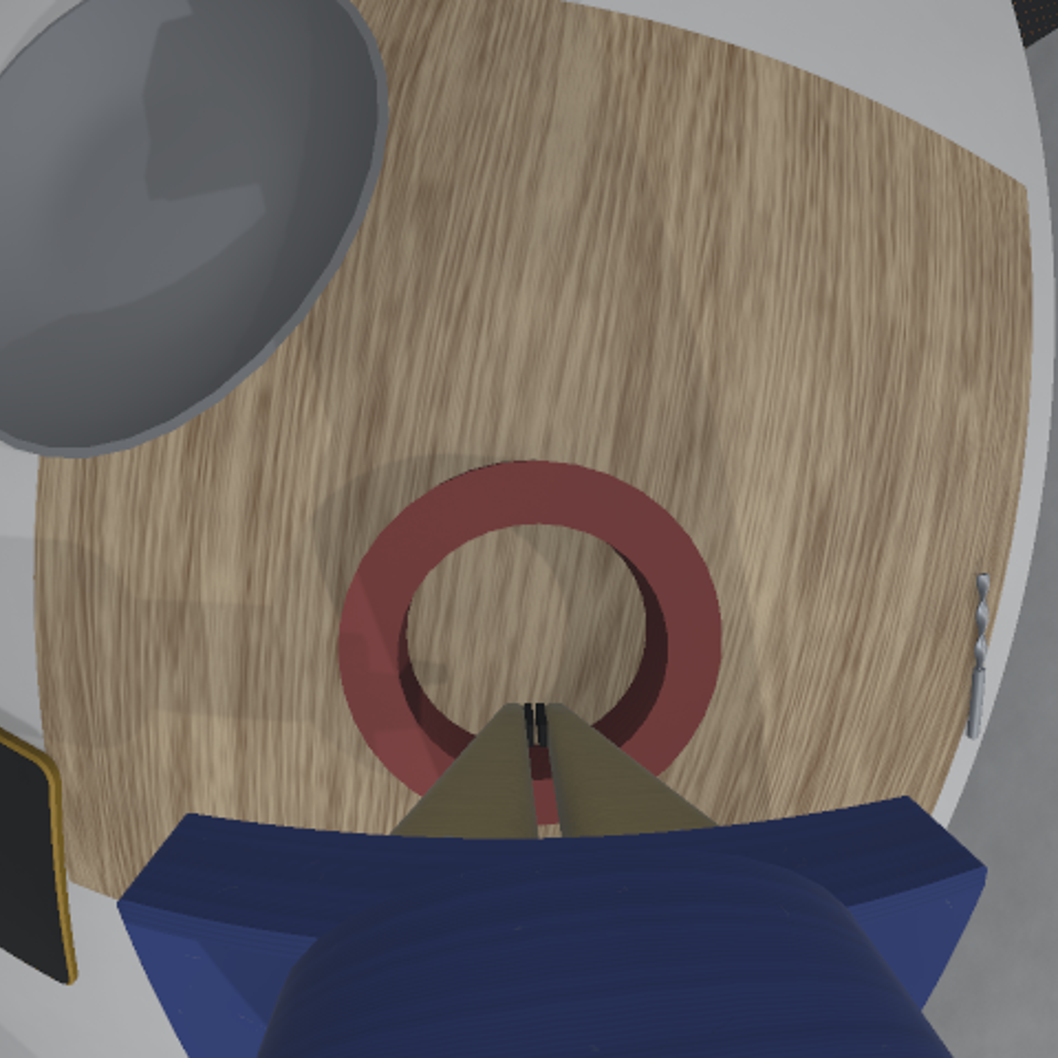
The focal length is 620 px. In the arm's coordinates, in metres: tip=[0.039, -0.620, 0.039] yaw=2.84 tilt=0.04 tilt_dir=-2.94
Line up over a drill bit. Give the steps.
Drill bit: pixel (979, 660)
Going straight down, the gripper lands at: (525, 676)
Offset right in the image ≈ 0.189 m
Offset up in the image ≈ -0.006 m (as if seen from straight overhead; perspective puts the point's pixel above the landing spot)
Image right, in the arm's axes = (cos(yaw), sin(yaw)) = (cos(2.84), sin(2.84)) = (-0.955, 0.297)
Image up, in the arm's axes = (-sin(yaw), cos(yaw)) = (-0.297, -0.955)
Move = offset right × image right + offset up × image up = 0.189 × (-0.955, 0.297) + (-0.006) × (-0.297, -0.955) = (-0.179, 0.062) m
Target = tip + move = (0.039, -0.620) + (-0.179, 0.062) = (-0.140, -0.558) m
Length of the move = √((-0.179)² + 0.062²) = 0.189 m
Already lined up (within 0.02 m)? 0.189 ≥ 0.02, so no
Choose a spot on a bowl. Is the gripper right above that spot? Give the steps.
Bowl: pixel (148, 212)
Going straight down, the gripper lands at: (525, 676)
Offset right in the image ≈ -0.129 m
Offset up in the image ≈ 0.155 m
Image right, in the arm's axes = (cos(yaw), sin(yaw)) = (cos(2.84), sin(2.84)) = (-0.955, 0.297)
Image up, in the arm's axes = (-sin(yaw), cos(yaw)) = (-0.297, -0.955)
Move = offset right × image right + offset up × image up = -0.129 × (-0.955, 0.297) + 0.155 × (-0.297, -0.955) = (0.077, -0.186) m
Target = tip + move = (0.039, -0.620) + (0.077, -0.186) = (0.116, -0.806) m
Length of the move = √(0.077² + (-0.186)²) = 0.201 m
Lined up (within 0.02 m)? 0.201 ≥ 0.02, so no
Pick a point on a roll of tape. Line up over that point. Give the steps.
Roll of tape: pixel (501, 501)
Going straight down, the gripper lands at: (525, 676)
Offset right in the image ≈ -0.009 m
Offset up in the image ≈ 0.058 m
Image right, in the arm's axes = (cos(yaw), sin(yaw)) = (cos(2.84), sin(2.84)) = (-0.955, 0.297)
Image up, in the arm's axes = (-sin(yaw), cos(yaw)) = (-0.297, -0.955)
Move = offset right × image right + offset up × image up = -0.009 × (-0.955, 0.297) + 0.058 × (-0.297, -0.955) = (-0.009, -0.058) m
Target = tip + move = (0.039, -0.620) + (-0.009, -0.058) = (0.030, -0.678) m
Length of the move = √((-0.009)² + (-0.058)²) = 0.059 m
Already lined up (within 0.02 m)? 0.059 ≥ 0.02, so no
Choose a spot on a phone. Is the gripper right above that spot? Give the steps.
Phone: pixel (7, 838)
Going straight down, the gripper lands at: (525, 676)
Offset right in the image ≈ -0.226 m
Offset up in the image ≈ -0.089 m
Image right, in the arm's axes = (cos(yaw), sin(yaw)) = (cos(2.84), sin(2.84)) = (-0.955, 0.297)
Image up, in the arm's axes = (-sin(yaw), cos(yaw)) = (-0.297, -0.955)
Move = offset right × image right + offset up × image up = -0.226 × (-0.955, 0.297) + (-0.089) × (-0.297, -0.955) = (0.242, 0.018) m
Target = tip + move = (0.039, -0.620) + (0.242, 0.018) = (0.281, -0.602) m
Length of the move = √(0.242² + 0.018²) = 0.243 m
Lined up (within 0.02 m)? 0.243 ≥ 0.02, so no
